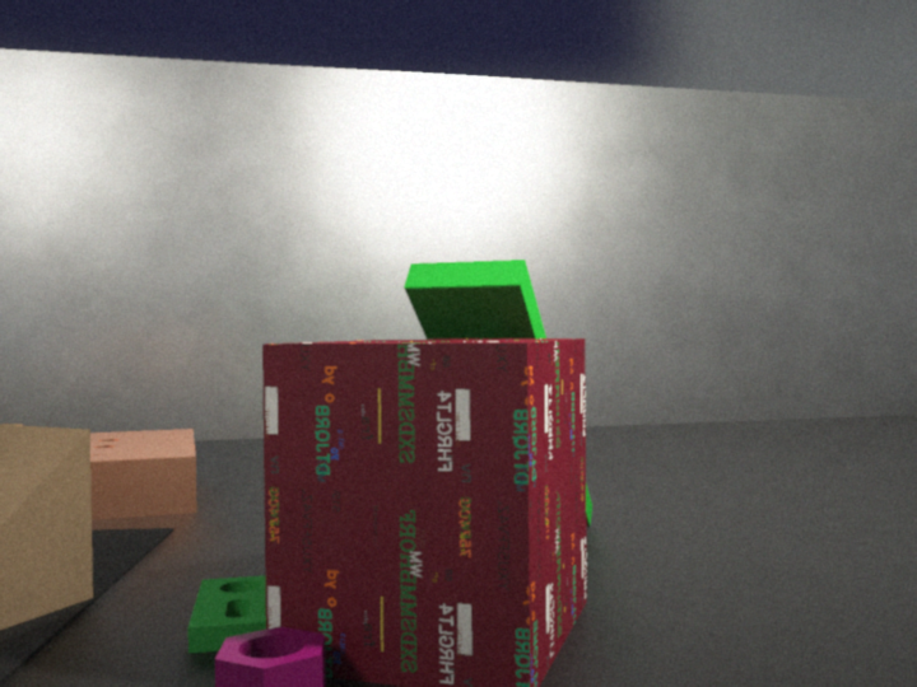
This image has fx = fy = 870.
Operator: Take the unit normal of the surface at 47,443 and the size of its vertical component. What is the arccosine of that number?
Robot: approximately 37°
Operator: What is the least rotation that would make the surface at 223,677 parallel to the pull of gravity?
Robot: approximately 0°
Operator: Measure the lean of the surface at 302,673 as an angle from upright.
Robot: approximately 0°
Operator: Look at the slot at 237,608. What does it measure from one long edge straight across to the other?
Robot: approximately 0.009 m
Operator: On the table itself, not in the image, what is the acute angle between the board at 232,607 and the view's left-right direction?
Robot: approximately 78°
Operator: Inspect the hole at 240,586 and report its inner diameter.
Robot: approximately 0.017 m
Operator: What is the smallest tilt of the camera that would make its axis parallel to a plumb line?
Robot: approximately 89°
